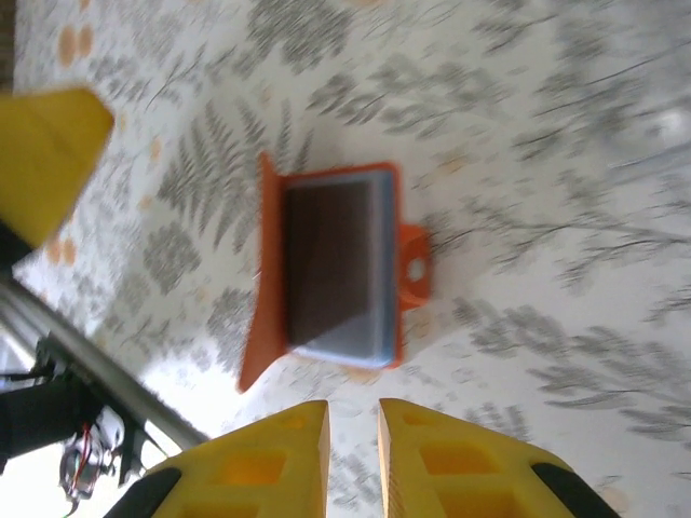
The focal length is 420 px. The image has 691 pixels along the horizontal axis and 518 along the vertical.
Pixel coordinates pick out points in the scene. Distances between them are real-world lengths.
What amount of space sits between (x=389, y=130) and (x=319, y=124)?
45mm

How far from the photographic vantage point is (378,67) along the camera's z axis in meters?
0.207

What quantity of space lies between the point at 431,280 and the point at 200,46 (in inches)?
9.03

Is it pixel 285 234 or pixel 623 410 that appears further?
pixel 285 234

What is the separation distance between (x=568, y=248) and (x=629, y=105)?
5.5cm

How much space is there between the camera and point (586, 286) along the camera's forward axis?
15.9 cm

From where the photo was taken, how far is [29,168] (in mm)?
145

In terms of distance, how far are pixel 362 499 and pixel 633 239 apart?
0.182 meters

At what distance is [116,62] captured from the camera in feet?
1.168

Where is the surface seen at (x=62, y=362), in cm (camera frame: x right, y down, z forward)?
(-29.6, 10.7, 43.1)

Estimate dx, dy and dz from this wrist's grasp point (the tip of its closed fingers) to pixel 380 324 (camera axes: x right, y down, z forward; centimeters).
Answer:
(1.4, -0.4, 11.0)

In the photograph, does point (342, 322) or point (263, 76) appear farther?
point (263, 76)

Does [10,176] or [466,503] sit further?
[10,176]

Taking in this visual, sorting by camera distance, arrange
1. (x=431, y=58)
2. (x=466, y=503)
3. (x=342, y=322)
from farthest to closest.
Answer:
(x=342, y=322)
(x=431, y=58)
(x=466, y=503)

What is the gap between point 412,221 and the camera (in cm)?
20.0

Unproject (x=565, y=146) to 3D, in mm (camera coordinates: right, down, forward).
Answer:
(83, -43, 161)

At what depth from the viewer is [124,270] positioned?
0.364 metres

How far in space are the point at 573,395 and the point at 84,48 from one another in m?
0.475

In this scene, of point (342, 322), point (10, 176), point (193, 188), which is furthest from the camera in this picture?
point (193, 188)

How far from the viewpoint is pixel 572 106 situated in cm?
15.9

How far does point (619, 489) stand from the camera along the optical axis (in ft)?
0.509

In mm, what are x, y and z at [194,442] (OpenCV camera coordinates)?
(-115, 138, 314)

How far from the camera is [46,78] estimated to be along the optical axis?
0.442 metres

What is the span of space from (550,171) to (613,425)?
3.90 inches

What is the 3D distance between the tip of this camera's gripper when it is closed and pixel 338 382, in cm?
14.2

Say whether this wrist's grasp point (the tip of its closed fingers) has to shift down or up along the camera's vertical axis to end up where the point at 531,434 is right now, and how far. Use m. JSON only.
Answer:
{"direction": "down", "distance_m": 0.037}

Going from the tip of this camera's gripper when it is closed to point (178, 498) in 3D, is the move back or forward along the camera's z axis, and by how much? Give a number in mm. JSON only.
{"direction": "back", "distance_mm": 37}
